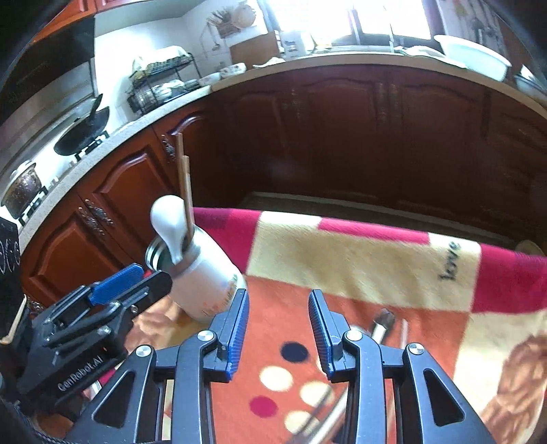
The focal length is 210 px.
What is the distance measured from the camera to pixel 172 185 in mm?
821

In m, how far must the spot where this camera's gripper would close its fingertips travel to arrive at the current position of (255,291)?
0.184

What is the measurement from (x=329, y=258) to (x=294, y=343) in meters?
0.121

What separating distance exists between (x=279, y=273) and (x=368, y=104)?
28.68 inches

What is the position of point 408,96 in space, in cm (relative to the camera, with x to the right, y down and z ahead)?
(47.4, -52.2, 49.9)

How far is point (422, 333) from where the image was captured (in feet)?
0.640

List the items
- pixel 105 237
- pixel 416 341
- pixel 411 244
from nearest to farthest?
pixel 416 341 → pixel 411 244 → pixel 105 237

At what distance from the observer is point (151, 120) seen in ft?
2.034

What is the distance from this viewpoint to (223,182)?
1.105m

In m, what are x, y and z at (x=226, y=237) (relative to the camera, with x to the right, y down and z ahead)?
(-0.084, -0.009, 0.357)

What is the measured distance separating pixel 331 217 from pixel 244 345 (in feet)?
2.967

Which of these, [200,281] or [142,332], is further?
[142,332]

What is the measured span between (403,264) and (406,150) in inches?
27.25

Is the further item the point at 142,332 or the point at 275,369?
the point at 142,332

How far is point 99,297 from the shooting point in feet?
0.415

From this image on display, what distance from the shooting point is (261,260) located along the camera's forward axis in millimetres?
322

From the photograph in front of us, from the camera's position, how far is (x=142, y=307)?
0.360 ft

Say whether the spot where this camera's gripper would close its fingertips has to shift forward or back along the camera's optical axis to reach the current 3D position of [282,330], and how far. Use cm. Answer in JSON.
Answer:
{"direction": "forward", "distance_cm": 13.0}

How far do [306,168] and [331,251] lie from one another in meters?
0.814

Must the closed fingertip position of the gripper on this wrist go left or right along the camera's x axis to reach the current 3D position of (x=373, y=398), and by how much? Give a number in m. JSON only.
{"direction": "right", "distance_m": 0.028}

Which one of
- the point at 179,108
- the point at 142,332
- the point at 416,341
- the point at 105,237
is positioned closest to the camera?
the point at 416,341

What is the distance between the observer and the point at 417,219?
0.882 metres

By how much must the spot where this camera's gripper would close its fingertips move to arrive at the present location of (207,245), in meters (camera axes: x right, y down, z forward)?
(-0.082, -0.033, 0.113)

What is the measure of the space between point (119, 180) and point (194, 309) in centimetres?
65.8

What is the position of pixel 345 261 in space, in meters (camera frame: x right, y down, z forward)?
(0.092, 0.024, 0.267)

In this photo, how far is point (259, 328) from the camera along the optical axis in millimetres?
269
